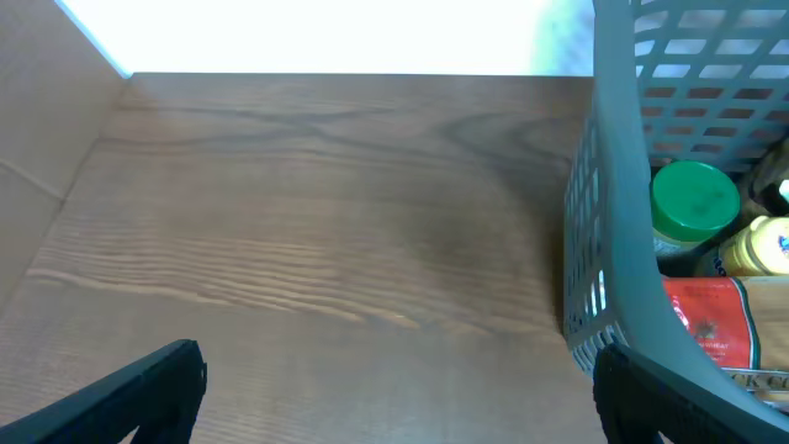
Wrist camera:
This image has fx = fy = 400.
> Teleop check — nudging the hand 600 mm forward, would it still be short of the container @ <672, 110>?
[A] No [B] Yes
A
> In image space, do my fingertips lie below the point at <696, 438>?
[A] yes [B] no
B
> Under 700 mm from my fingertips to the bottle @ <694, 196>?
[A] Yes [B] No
A
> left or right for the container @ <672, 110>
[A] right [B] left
A
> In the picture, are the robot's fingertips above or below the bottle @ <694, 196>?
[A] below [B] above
A
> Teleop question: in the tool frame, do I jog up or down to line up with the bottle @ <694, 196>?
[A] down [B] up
A
